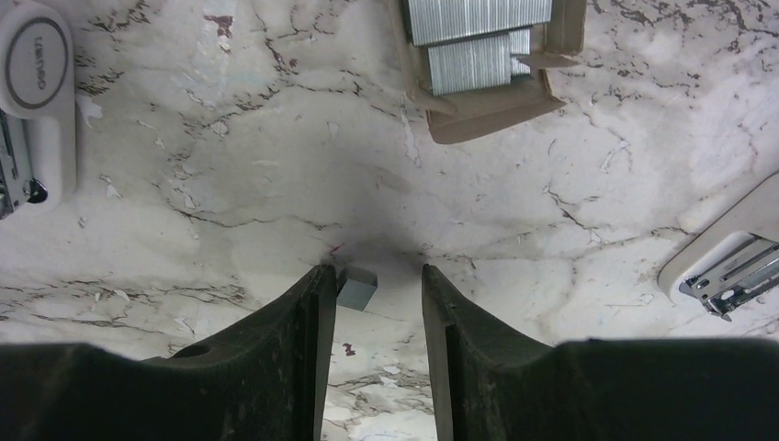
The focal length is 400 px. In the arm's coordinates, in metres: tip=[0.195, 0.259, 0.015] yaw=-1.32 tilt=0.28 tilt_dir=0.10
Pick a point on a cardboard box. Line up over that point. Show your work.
Cardboard box: pixel (471, 114)
Where the gripper would land: (377, 267)
Error right in the image ≈ 0.029 m
Error up in the image ≈ 0.063 m
Image right, in the arm's axes = (cos(yaw), sin(yaw)) = (cos(-1.32), sin(-1.32)) = (0.248, -0.969)
Image up, in the arm's axes = (-sin(yaw), cos(yaw)) = (0.969, 0.248)
Move = error right × image right + error up × image up = 0.029 × (0.248, -0.969) + 0.063 × (0.969, 0.248) = (0.068, -0.012) m
Goal = tip + move = (0.195, 0.259) + (0.068, -0.012) = (0.263, 0.247) m
Distance to move = √(0.068² + (-0.012)²) = 0.069 m
Lined up before the move (within 0.02 m)? 0.069 ≥ 0.02, so no
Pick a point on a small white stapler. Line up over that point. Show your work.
Small white stapler: pixel (36, 43)
Where the gripper would land: (377, 267)
Error right in the image ≈ -0.072 m
Error up in the image ≈ 0.085 m
Image right, in the arm's axes = (cos(yaw), sin(yaw)) = (cos(-1.32), sin(-1.32)) = (0.248, -0.969)
Image up, in the arm's axes = (-sin(yaw), cos(yaw)) = (0.969, 0.248)
Move = error right × image right + error up × image up = -0.072 × (0.248, -0.969) + 0.085 × (0.969, 0.248) = (0.065, 0.091) m
Goal = tip + move = (0.195, 0.259) + (0.065, 0.091) = (0.260, 0.350) m
Distance to move = √(0.065² + 0.091²) = 0.112 m
Lined up before the move (within 0.02 m)? 0.112 ≥ 0.02, so no
